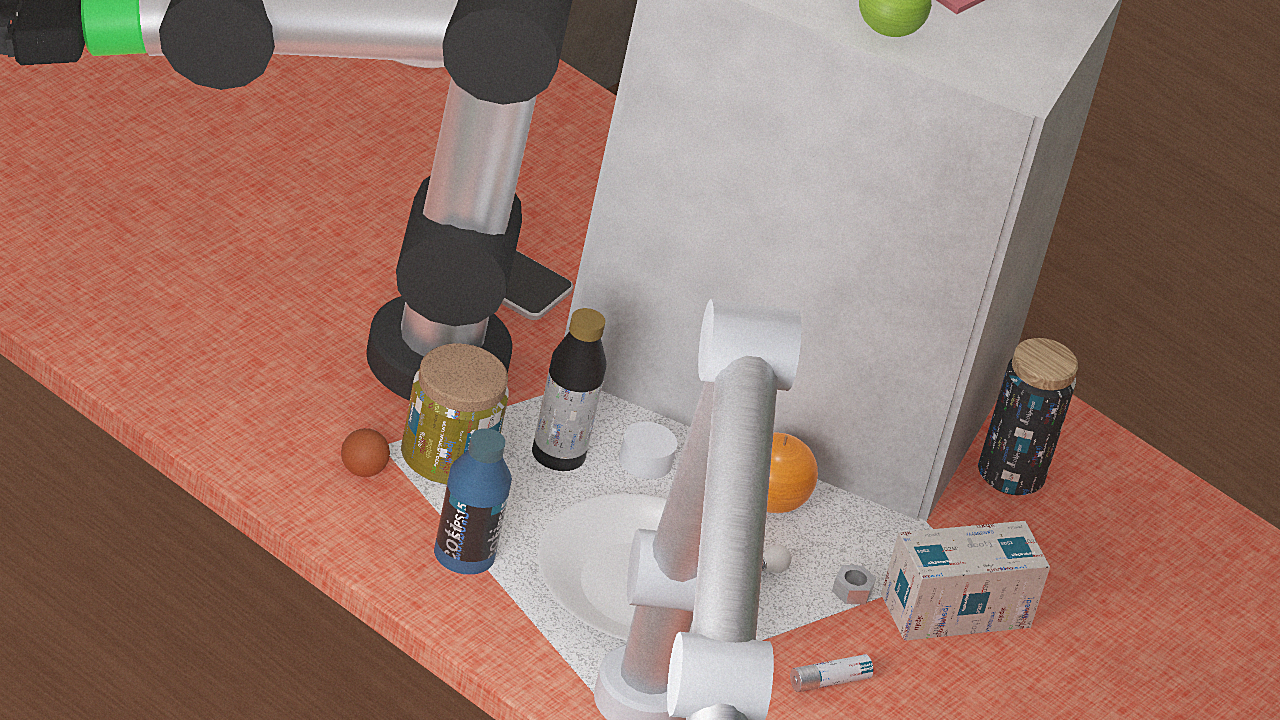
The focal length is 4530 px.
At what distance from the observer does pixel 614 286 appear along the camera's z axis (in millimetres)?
4040

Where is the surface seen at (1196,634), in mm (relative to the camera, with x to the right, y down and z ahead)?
(492, 243, 4004)

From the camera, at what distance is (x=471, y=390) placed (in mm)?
3923

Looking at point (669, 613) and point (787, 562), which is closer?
point (669, 613)

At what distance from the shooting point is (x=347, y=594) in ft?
12.685

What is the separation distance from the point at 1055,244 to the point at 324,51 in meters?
2.240

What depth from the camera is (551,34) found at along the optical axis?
380.3cm

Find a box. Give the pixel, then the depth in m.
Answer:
(964, 580), 3.900 m

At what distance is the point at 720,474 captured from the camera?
3.398 metres

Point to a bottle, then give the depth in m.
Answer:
[571, 394], 3.962 m

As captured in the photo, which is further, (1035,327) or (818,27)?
(1035,327)

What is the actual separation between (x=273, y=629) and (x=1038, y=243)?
1405 millimetres

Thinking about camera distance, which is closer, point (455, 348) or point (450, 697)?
point (455, 348)

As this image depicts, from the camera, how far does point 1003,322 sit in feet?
13.213

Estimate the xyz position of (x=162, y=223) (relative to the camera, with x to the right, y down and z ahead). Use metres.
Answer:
(-0.441, -0.126, 4.185)

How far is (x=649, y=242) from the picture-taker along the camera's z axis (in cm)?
399.7

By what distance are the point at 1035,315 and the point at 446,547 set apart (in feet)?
6.821

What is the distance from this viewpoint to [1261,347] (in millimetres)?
5871

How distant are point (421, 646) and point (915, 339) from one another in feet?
1.675
